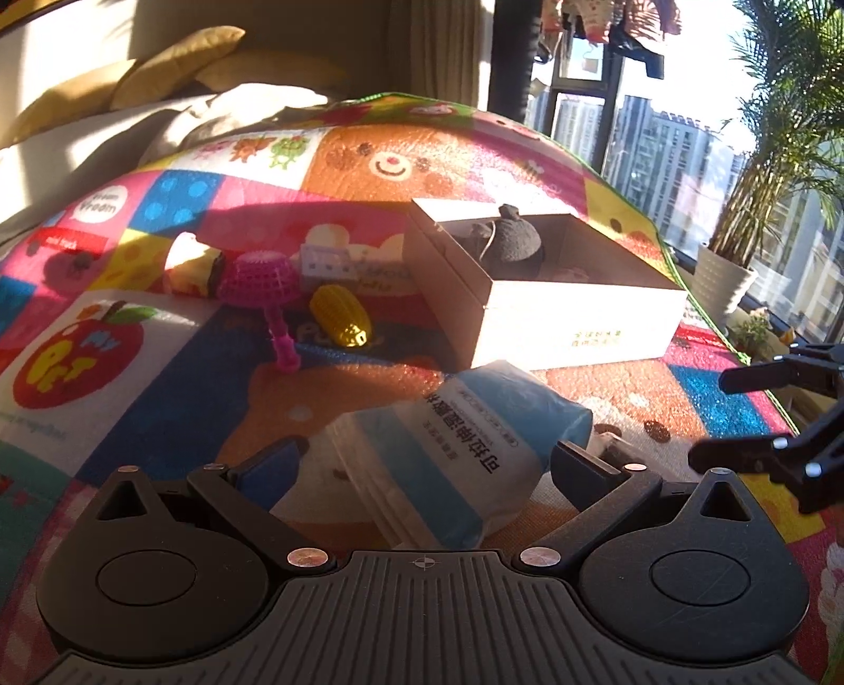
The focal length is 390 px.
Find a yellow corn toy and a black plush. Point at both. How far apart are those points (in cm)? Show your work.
Yellow corn toy: at (341, 316), depth ≈ 27.0 cm
Black plush: at (512, 243), depth ≈ 33.4 cm
Gap across the image ≈ 15.4 cm
Depth gap = 33.4 − 27.0 = 6.4 cm
Straight-line distance = √(gap across the image² + depth gap²) = √(15.4² + 6.4²) = 16.7 cm
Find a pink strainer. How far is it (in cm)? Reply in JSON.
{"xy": [259, 274], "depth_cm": 30.3}
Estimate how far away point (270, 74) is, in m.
0.78
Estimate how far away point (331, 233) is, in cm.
42.0
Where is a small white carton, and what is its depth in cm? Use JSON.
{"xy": [327, 264], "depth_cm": 33.7}
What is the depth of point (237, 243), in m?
0.39
